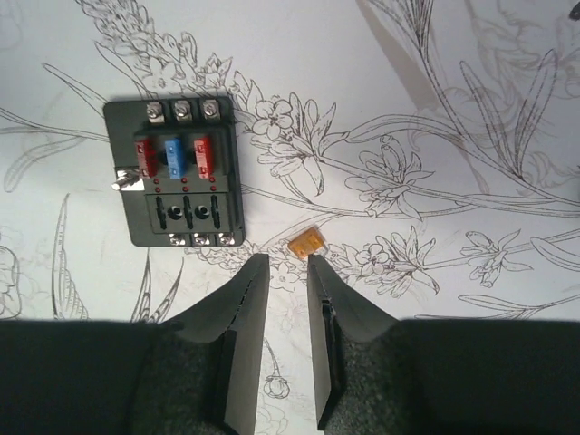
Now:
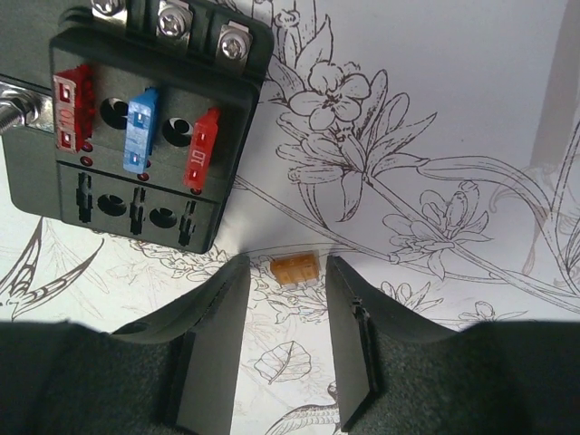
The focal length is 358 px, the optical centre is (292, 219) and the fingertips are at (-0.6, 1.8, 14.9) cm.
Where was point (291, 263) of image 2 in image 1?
[301, 239]
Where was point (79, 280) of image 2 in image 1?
[176, 297]
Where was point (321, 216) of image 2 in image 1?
[304, 195]
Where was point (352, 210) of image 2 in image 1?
[321, 184]
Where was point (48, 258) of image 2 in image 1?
[156, 284]
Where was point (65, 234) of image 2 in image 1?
[161, 260]
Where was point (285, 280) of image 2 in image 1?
[302, 254]
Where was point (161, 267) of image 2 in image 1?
[221, 271]
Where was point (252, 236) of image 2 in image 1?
[268, 226]
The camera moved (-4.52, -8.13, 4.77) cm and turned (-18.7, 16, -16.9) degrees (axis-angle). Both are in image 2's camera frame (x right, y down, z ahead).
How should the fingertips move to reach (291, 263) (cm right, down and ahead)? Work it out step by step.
Same point in image 1: (301, 239)
Lens distortion: small
With the camera's turn undone = (301, 239) rotated by (18.7, -16, 16.9) degrees = (210, 106)
Shift in y = 106 - 263 = -157 px
Pixels from centre = 106 - 219 = -113 px
Depth = (focal length * move down - pixels from centre * move ahead) / shift = (358 * (-8.13) - (-113) * 4.77) / (-157) = (-2910.54 - (-539.01)) / (-157) = -2371.53 / (-157) = 15.1 cm
Right of the camera = (x - centre x) * depth / focal length = (291 - 292) * 15.1 / 358 = 0.0 cm
Down from the camera = (y - centre y) * depth / focal length = (263 - 219) * 15.1 / 358 = 1.9 cm
From the fingertips = (right, down, depth) - fingertips = (0.0, 1.9, 15.1) - (-0.6, 1.8, 14.9) = (0.6, 0.1, 0.2) cm
Between the fingers? yes
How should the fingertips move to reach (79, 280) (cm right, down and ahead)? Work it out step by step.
Same point in image 1: (176, 297)
Lens distortion: small
With the camera's turn undone = (176, 297) rotated by (18.7, -16, 16.9) degrees = (49, 123)
Shift in y = 123 - 280 = -157 px
Pixels from centre = 123 - 219 = -96 px
Depth = (focal length * move down - pixels from centre * move ahead) / shift = (358 * (-8.13) - (-96) * 4.77) / (-157) = (-2910.54 - (-457.92)) / (-157) = -2452.62 / (-157) = 15.6 cm
Right of the camera = (x - centre x) * depth / focal length = (79 - 292) * 15.6 / 358 = -9.3 cm
Down from the camera = (y - centre y) * depth / focal length = (280 - 219) * 15.6 / 358 = 2.7 cm
From the fingertips = (right, down, depth) - fingertips = (-9.3, 2.7, 15.6) - (-0.6, 1.8, 14.9) = (-8.7, 0.9, 0.7) cm
Between the fingers? no
